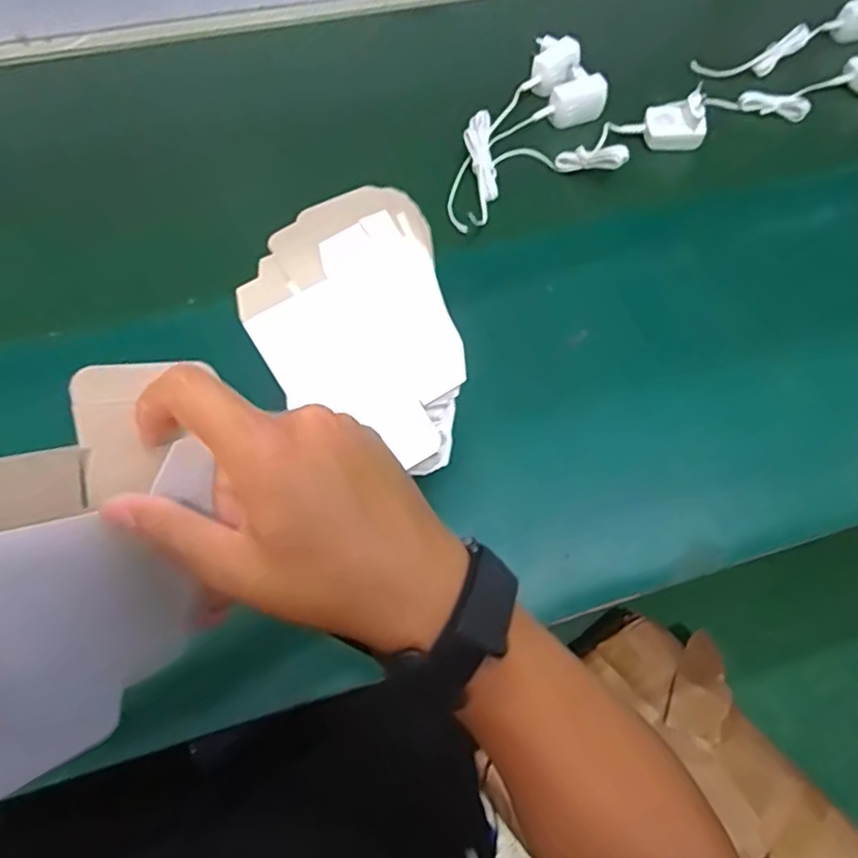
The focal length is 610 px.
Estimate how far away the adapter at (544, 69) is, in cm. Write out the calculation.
Edges: (568, 35), (451, 224)
Physical size ≈ 23.0 cm
Size in pixels = √((568 − 451)² + (224 − 35)²) = 222 px
Depth = focal length × physical size / size in pixels = 610 × 23.0 / 222 = 63.2 cm
